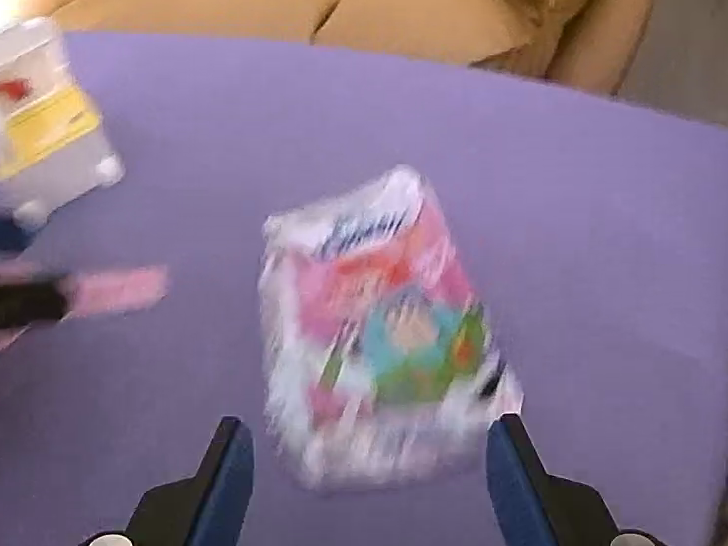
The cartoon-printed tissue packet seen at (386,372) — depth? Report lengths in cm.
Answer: 16.9 cm
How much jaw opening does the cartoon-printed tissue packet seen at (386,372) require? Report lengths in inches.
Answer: 2.6 in
